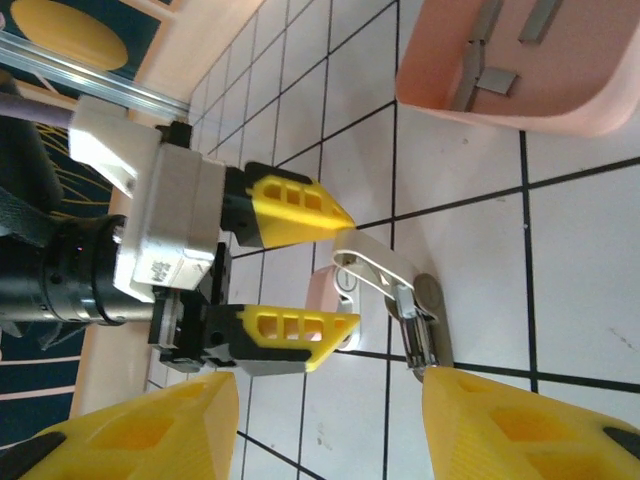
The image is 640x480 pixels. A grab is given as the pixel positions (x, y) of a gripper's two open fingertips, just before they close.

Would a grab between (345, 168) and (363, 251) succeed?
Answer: No

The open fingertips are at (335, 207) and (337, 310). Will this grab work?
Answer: No

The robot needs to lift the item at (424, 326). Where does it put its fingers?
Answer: [[346, 280], [400, 240]]

